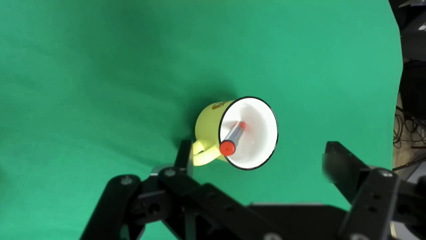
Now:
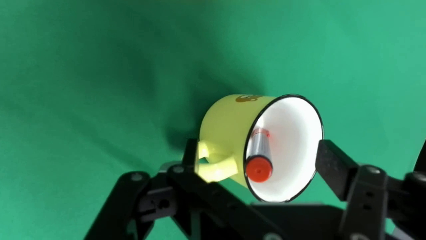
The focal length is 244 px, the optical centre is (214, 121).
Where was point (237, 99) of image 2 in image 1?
[212, 107]
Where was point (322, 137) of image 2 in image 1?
[275, 119]
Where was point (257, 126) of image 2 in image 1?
[234, 121]
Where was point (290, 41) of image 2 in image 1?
[247, 54]
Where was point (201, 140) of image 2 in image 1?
[196, 139]
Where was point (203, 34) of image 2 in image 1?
[181, 69]
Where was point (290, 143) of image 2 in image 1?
[257, 127]
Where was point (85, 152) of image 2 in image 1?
[124, 163]
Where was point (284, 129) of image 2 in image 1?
[251, 119]
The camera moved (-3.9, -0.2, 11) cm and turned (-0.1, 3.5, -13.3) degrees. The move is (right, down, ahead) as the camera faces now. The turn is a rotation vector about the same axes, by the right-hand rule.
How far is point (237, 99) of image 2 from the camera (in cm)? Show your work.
Same point in image 1: (212, 107)
Lens distortion: small
Corrected for the turn = (212, 107) rotated by (0.1, -3.5, 13.3) degrees = (201, 105)
Disparity in x = 201 - 237 = -36 px
Pixels from centre = 201 - 214 = -13 px
Depth = (focal length × move right - pixels from centre × move ahead) / disparity = (244 × (-3.9) - (-13) × 11) / (-36) = (-951.6 - (-143)) / (-36) = -808.6 / (-36) = 22.5 cm
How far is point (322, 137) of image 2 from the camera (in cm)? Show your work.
Same point in image 1: (275, 119)
Lens distortion: small
Corrected for the turn = (275, 119) rotated by (0.1, -3.5, 13.3) degrees = (258, 131)
Disparity in x = 258 - 322 = -64 px
Pixels from centre = 258 - 214 = 44 px
Depth = (focal length × move right - pixels from centre × move ahead) / disparity = (244 × (-3.9) - 44 × 11) / (-64) = (-951.6 - 484) / (-64) = -1435.6 / (-64) = 22.4 cm
